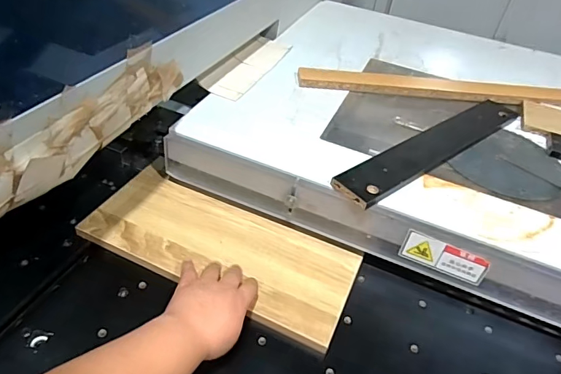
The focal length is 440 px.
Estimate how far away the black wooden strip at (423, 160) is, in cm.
65.2
